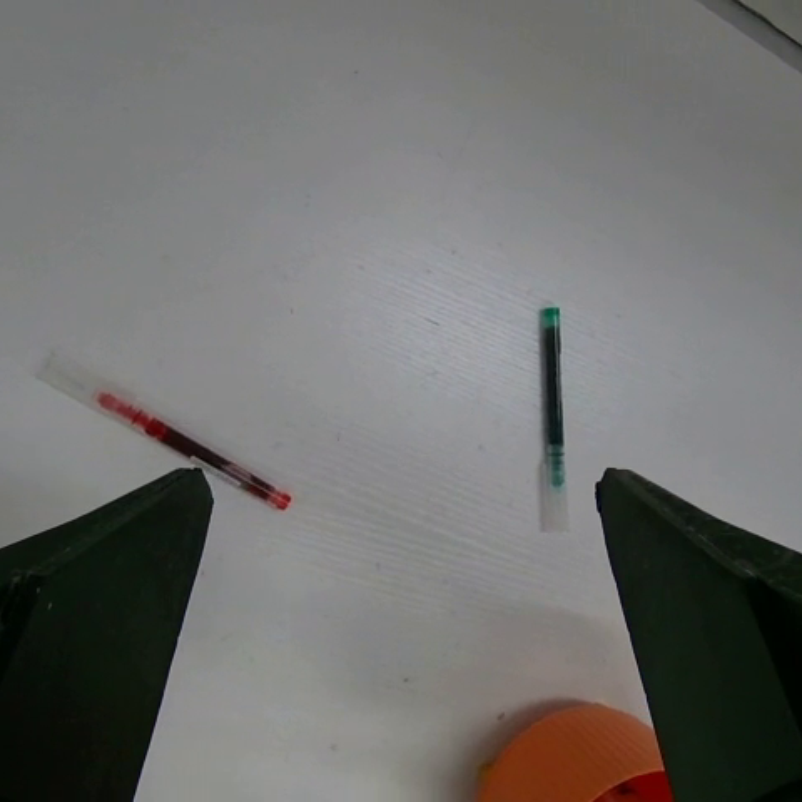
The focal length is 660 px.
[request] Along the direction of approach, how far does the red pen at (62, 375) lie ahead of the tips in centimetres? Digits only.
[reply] 14.3
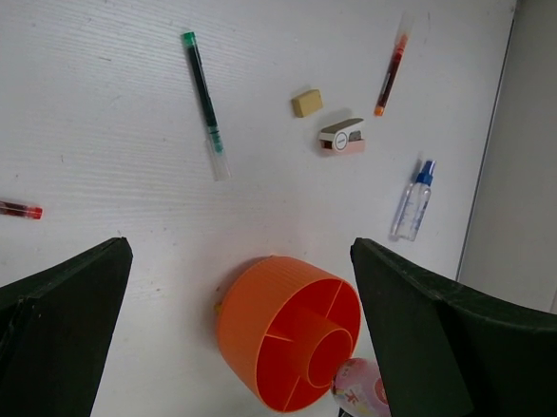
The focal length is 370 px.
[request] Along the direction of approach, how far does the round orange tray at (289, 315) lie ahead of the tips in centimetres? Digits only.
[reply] 7.1
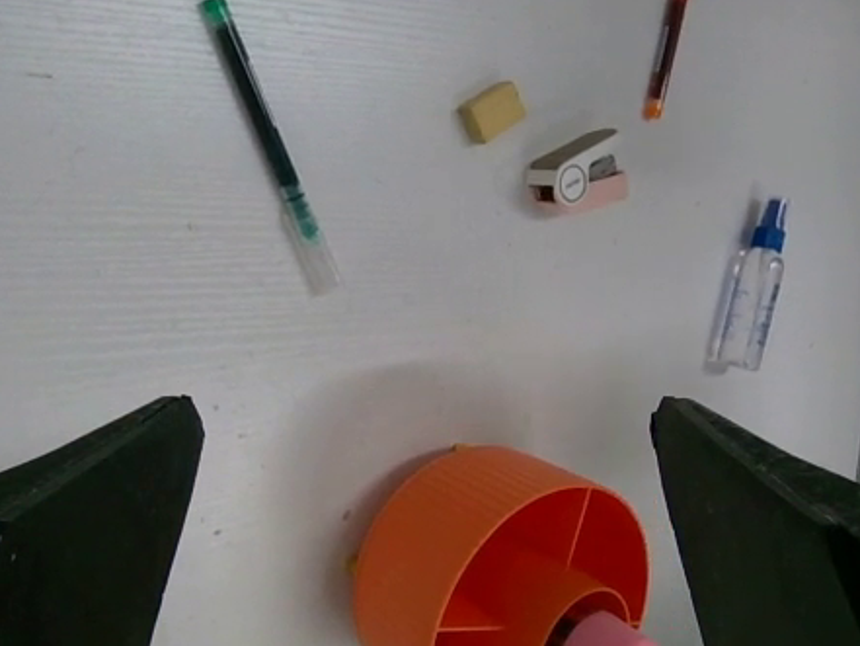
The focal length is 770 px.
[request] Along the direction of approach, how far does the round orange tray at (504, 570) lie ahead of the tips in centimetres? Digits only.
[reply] 6.1
